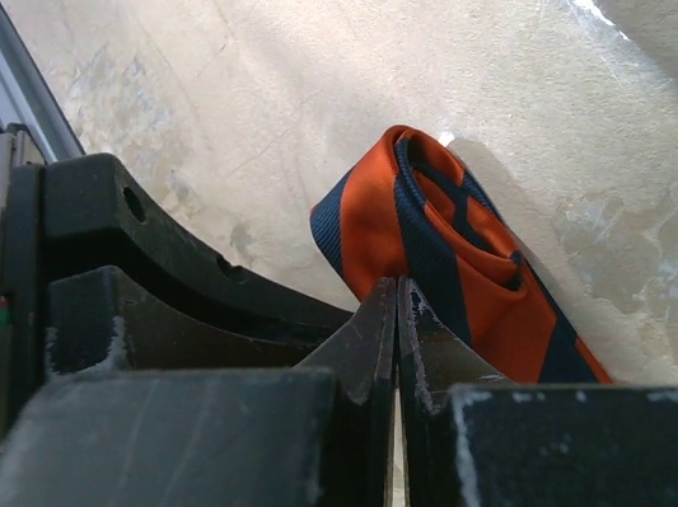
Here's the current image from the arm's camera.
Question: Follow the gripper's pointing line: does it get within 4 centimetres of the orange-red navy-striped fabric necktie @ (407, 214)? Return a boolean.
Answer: True

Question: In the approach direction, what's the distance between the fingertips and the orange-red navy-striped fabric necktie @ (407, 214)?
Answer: About 9 millimetres along the axis.

